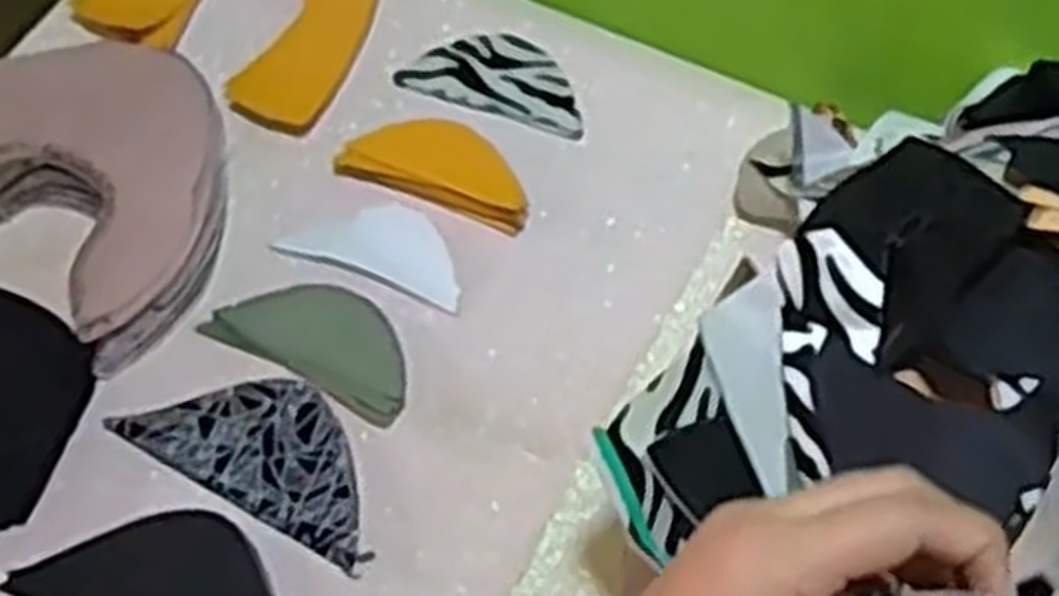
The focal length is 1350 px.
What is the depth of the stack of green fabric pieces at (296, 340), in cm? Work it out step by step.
Opposite edges: (215, 309), (403, 410)
True size ≈ 11.2 cm
Apparent size = sqrt((403 - 215)^2 + (410 - 309)^2) = 213 px
Depth = focal length * true size / apparent size = 1350 * 11.2 / 213 = 71.0 cm
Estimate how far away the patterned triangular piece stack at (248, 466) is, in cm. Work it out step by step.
Opposite edges: (104, 419), (357, 568)
True size ≈ 14.9 cm
Apparent size = sqrt((357 - 104)^2 + (568 - 419)^2) = 294 px
Depth = focal length * true size / apparent size = 1350 * 14.9 / 294 = 68.4 cm
